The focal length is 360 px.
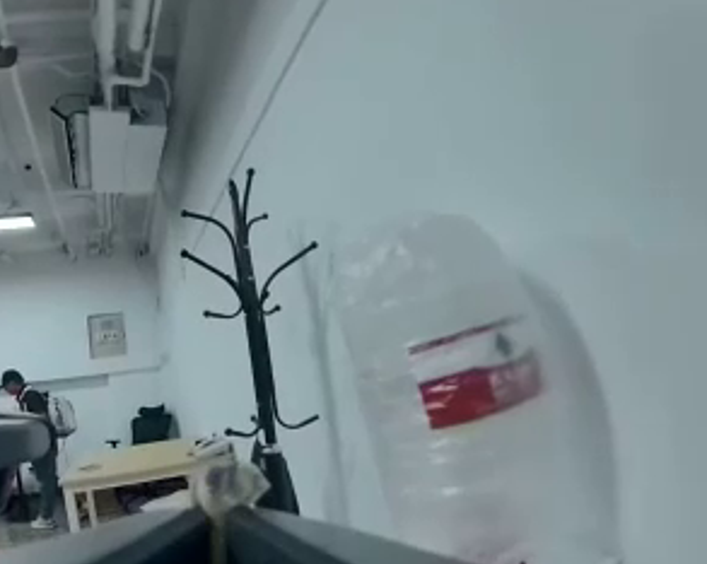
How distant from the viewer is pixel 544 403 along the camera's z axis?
1.448 feet

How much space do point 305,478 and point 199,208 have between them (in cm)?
178.2

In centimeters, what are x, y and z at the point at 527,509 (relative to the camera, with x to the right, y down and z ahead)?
(23.3, 26.5, 41.6)

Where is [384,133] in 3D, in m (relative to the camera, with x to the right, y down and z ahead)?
(0.085, -0.346, 0.876)

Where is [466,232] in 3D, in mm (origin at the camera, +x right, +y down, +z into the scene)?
(150, -65, 509)

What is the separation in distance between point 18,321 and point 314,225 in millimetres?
4140

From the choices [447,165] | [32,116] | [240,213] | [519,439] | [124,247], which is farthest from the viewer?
[124,247]

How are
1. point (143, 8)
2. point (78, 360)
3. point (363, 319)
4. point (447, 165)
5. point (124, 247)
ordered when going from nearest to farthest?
point (363, 319) < point (447, 165) < point (143, 8) < point (78, 360) < point (124, 247)

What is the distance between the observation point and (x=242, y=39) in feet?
4.935

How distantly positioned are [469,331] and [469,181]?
0.358 m

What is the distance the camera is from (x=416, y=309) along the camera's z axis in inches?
18.59

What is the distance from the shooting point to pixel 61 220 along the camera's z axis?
288.1 cm

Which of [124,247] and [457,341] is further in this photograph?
[124,247]

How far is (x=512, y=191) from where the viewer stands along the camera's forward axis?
0.637 metres

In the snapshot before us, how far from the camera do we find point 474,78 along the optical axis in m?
0.670

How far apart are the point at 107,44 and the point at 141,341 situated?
348.5 centimetres

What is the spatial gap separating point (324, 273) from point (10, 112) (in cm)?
297.5

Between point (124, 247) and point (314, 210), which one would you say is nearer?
point (314, 210)

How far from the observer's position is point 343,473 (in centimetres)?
103.1

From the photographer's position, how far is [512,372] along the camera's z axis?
1.457 feet

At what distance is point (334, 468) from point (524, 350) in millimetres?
834

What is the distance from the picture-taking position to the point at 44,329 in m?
3.158

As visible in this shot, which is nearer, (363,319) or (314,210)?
(363,319)
